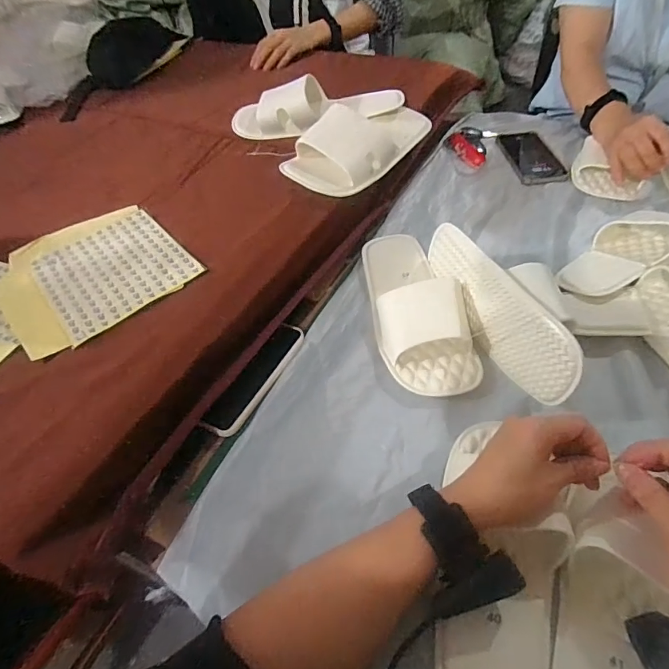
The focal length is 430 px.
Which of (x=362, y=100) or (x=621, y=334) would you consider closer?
(x=621, y=334)

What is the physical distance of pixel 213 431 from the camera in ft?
1.570

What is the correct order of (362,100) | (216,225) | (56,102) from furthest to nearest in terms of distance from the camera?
(56,102) → (362,100) → (216,225)

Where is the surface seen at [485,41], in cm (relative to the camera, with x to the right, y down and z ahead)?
(81.2, -157.9, 234.0)

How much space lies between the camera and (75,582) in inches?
13.00

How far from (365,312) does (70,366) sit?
1.130 feet

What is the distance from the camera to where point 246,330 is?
486 millimetres

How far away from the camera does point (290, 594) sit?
12.68 inches

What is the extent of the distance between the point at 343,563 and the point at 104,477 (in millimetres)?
214

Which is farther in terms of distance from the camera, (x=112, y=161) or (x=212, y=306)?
(x=112, y=161)

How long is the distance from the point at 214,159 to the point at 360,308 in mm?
328

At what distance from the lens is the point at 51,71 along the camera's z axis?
903mm

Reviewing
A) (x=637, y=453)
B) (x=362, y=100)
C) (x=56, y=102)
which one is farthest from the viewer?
(x=56, y=102)

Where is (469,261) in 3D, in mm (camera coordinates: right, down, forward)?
(165, -90, 532)

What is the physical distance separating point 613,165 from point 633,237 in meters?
0.157

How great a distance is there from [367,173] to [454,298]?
0.716ft

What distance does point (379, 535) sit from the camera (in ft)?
1.119

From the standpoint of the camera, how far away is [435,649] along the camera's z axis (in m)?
0.347

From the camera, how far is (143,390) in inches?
16.22

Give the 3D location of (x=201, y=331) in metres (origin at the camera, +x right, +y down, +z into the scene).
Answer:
(-0.139, -0.003, 0.455)

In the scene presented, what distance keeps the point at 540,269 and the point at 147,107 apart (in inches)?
30.43

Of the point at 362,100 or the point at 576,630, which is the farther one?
the point at 362,100

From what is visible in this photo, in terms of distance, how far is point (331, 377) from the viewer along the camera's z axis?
517 mm
